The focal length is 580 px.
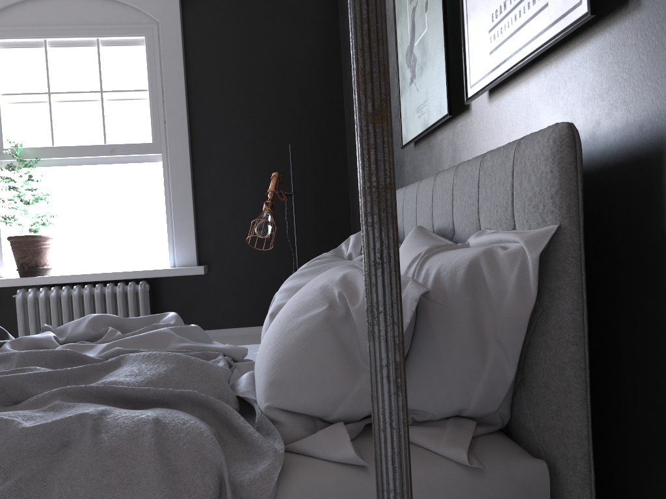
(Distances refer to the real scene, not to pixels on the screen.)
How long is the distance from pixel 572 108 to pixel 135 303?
4148 mm

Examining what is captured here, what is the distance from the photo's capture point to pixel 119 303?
4.71 meters

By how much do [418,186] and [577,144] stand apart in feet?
3.68

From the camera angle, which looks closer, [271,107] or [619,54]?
[619,54]

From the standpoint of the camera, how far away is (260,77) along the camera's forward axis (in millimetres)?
5163

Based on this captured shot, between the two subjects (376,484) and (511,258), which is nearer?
(376,484)

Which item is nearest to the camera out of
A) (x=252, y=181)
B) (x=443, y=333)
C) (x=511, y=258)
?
(x=511, y=258)

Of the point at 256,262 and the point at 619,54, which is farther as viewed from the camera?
the point at 256,262

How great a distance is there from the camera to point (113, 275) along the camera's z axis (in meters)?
4.79

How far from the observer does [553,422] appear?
1.28m

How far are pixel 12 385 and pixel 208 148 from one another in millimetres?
3758

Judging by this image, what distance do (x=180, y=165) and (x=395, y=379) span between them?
4757 millimetres

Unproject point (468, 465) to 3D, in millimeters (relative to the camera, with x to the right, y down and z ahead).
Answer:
(287, 434, 1222)

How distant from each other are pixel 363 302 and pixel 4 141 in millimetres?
4622

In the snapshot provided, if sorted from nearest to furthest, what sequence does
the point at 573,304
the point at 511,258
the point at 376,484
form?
the point at 376,484 → the point at 573,304 → the point at 511,258

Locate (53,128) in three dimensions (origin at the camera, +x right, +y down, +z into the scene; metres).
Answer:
(-2.37, -1.13, 4.90)

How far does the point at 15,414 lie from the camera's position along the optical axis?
144 cm

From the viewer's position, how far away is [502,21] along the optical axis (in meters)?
1.67

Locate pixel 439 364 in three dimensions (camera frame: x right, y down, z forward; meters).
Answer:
(0.26, 0.25, 1.39)

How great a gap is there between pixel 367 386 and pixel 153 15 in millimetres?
4558

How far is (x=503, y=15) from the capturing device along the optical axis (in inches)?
65.5

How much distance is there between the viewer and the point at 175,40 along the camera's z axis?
4938 mm

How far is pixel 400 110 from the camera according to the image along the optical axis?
295 cm
